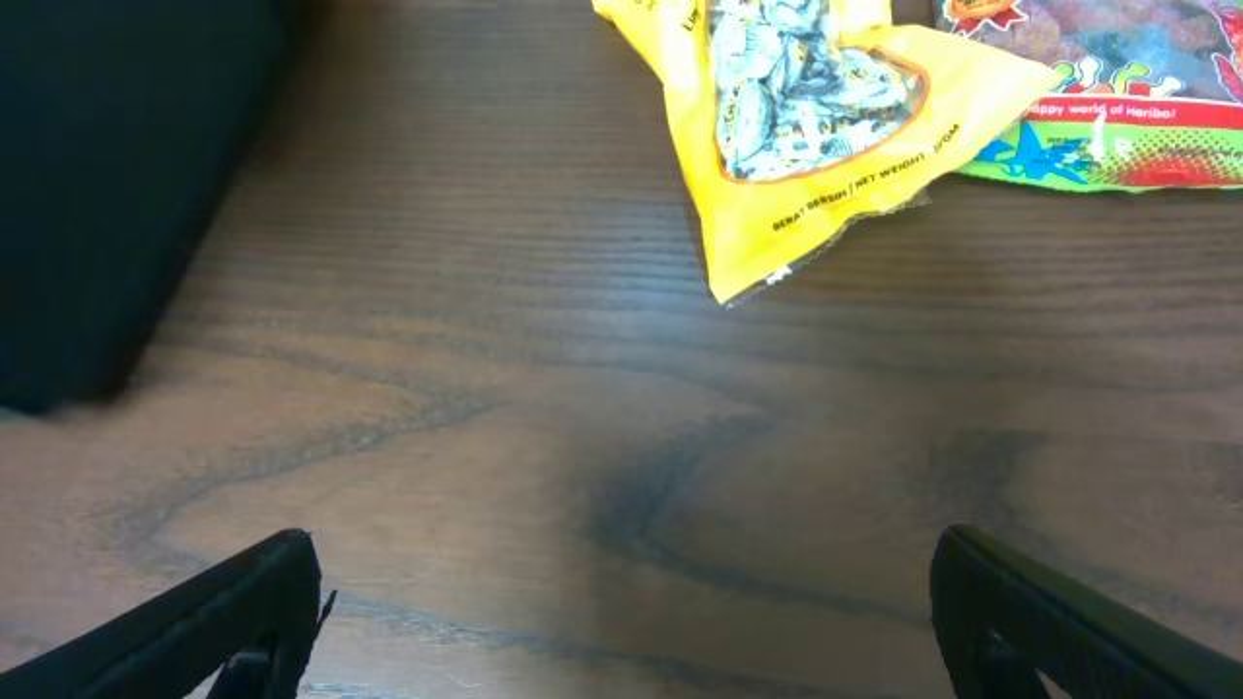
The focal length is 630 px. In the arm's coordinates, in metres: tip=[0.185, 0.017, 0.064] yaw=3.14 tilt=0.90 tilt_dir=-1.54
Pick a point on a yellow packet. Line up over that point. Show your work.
Yellow packet: at (830, 105)
Where the gripper would land: (629, 616)
Error right in the image ~ 0.062 m
Error up in the image ~ 0.138 m
Image right, in the arm's axes = (cos(yaw), sin(yaw)) = (cos(3.14), sin(3.14)) = (-1.000, 0.002)
Image up, in the arm's axes = (-sin(yaw), cos(yaw)) = (-0.002, -1.000)
Move = error right * image right + error up * image up = 0.062 * (-1.000, 0.002) + 0.138 * (-0.002, -1.000) = (-0.062, -0.138) m
Goal = tip + move = (0.185, 0.017) + (-0.062, -0.138) = (0.123, -0.121) m
Distance to move = sqrt((-0.062)**2 + (-0.138)**2) = 0.151 m
Lined up already (within 0.02 m)? 0.151 >= 0.02, so no
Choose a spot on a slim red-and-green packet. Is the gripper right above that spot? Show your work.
Slim red-and-green packet: at (1133, 129)
Where the gripper would land: (629, 616)
Error right in the image ~ 0.163 m
Error up in the image ~ 0.142 m
Image right, in the arm's axes = (cos(yaw), sin(yaw)) = (cos(3.14), sin(3.14)) = (-1.000, 0.002)
Image up, in the arm's axes = (-sin(yaw), cos(yaw)) = (-0.002, -1.000)
Move = error right * image right + error up * image up = 0.163 * (-1.000, 0.002) + 0.142 * (-0.002, -1.000) = (-0.163, -0.142) m
Goal = tip + move = (0.185, 0.017) + (-0.163, -0.142) = (0.022, -0.125) m
Distance to move = sqrt((-0.163)**2 + (-0.142)**2) = 0.216 m
Lined up (within 0.02 m)? 0.216 >= 0.02, so no
